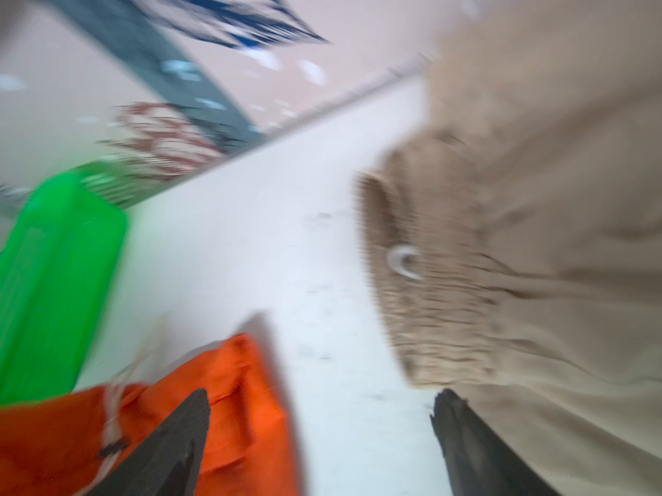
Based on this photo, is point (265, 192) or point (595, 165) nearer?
point (595, 165)

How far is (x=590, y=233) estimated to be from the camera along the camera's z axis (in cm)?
14.0

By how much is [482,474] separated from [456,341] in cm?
8.3

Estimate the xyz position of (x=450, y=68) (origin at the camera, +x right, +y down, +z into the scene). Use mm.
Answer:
(100, -141, 234)

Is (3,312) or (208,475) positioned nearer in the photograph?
(208,475)

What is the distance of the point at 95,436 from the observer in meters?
0.279

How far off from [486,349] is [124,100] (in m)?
0.479

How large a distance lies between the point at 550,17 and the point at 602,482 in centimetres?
27.0

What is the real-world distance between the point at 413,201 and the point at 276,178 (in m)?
0.203

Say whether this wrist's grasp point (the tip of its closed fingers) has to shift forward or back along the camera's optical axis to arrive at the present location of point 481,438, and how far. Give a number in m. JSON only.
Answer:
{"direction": "back", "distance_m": 0.023}

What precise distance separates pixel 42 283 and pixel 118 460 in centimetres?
27.5

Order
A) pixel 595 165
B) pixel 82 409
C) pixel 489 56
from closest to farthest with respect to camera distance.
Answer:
pixel 595 165
pixel 489 56
pixel 82 409

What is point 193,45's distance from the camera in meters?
0.299

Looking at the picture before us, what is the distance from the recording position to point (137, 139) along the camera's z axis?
424 millimetres

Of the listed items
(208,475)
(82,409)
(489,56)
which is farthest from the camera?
(82,409)

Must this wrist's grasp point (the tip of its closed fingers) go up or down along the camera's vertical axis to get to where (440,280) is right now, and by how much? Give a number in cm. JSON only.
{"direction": "up", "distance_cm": 3.3}

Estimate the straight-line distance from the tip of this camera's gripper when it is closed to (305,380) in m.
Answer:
0.160

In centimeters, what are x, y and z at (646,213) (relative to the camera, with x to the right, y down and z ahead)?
(14.5, -1.5, 13.2)

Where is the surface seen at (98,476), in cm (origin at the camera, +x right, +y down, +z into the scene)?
(-21.8, 20.0, 25.6)

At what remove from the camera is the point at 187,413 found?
0.080 metres

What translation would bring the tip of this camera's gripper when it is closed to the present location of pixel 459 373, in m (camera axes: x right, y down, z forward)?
(0.072, 0.014, 0.057)

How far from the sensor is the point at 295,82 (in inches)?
13.16

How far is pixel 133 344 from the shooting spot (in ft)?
1.252

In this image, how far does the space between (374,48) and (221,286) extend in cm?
30.2

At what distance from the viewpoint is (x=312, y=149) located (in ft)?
1.041

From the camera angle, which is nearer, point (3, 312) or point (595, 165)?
point (595, 165)

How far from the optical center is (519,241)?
152 millimetres
